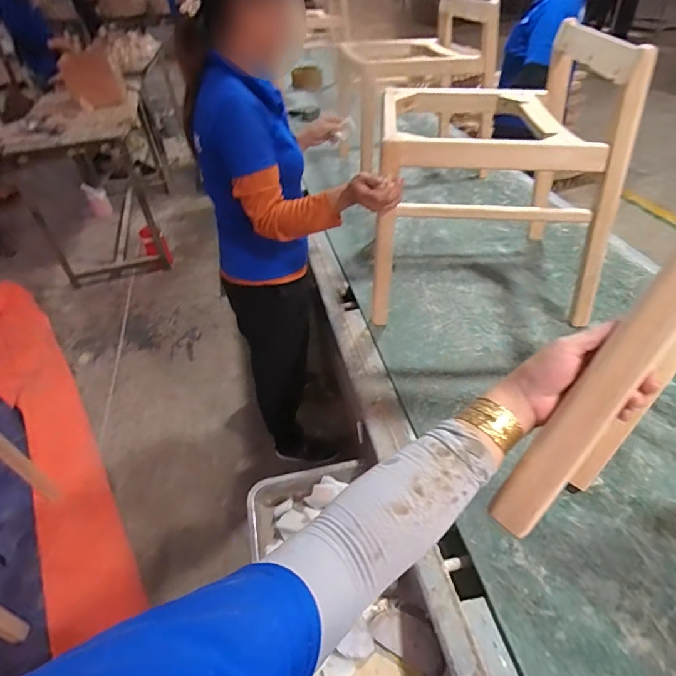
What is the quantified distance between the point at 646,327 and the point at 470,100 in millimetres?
1052

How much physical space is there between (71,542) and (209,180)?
133.6 cm

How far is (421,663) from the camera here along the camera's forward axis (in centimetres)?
67.7

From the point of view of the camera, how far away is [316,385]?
1.815 meters

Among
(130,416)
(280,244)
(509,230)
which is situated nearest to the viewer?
(280,244)

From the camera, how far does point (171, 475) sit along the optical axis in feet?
5.484

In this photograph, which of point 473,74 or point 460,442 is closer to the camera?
point 460,442

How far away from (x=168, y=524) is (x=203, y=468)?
0.716 ft

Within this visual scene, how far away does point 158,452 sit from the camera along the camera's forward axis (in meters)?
1.790

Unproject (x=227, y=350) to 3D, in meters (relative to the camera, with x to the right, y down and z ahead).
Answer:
(-0.558, 0.063, 2.252)

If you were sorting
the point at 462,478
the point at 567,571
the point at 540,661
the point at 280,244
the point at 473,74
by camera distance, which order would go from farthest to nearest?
the point at 473,74, the point at 280,244, the point at 567,571, the point at 540,661, the point at 462,478

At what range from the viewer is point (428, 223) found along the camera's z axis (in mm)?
1532

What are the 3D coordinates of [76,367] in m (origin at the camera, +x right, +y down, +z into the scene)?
(-1.333, 0.150, 2.277)

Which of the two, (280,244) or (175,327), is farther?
(175,327)

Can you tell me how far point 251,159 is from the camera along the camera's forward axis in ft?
3.292

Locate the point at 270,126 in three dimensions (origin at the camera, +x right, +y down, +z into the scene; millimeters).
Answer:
(-147, -463, 974)

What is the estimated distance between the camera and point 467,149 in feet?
2.852

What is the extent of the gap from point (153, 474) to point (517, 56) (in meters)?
2.497

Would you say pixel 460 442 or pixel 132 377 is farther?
pixel 132 377

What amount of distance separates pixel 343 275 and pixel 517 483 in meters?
1.004

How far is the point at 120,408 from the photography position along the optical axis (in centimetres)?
202.3

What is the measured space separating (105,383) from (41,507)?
2.212 ft

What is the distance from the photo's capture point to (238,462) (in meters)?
1.711
